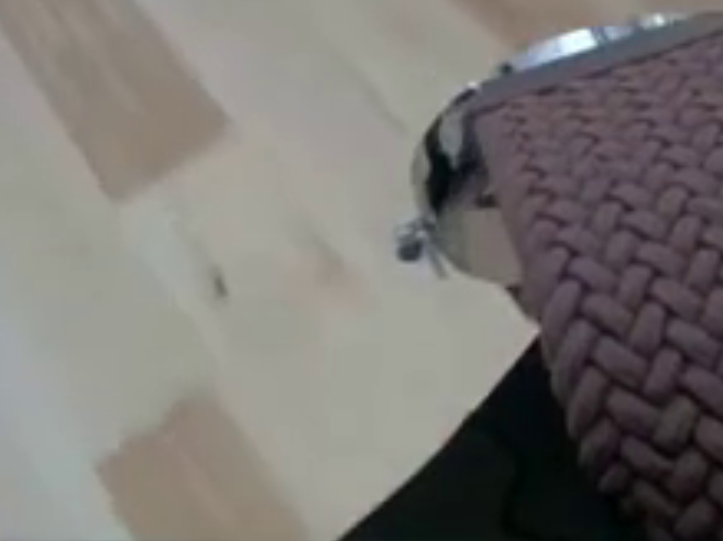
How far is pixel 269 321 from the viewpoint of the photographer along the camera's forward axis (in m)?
0.329

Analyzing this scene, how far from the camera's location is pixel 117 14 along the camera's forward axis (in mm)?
411

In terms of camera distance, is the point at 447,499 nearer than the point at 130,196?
Yes

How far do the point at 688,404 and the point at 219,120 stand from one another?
314mm

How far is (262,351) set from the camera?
1.067ft

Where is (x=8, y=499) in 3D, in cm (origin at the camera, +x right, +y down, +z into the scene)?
(-9.6, 6.2, 32.7)

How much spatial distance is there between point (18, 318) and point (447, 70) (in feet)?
0.508

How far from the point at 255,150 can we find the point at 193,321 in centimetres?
6.2

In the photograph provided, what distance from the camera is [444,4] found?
369 millimetres

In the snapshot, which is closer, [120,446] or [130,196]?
[120,446]

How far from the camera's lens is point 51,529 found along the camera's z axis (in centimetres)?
31.8

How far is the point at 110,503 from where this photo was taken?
0.317 metres

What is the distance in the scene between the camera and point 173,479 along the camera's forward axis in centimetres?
31.4

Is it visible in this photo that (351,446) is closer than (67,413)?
Yes

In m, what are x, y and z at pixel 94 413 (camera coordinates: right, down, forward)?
(-0.075, 0.040, 0.332)

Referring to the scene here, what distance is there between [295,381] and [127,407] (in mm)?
50

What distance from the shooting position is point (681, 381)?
0.073 m

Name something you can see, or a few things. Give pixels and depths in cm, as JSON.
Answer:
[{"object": "strap", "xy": [691, 308], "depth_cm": 7.5}]
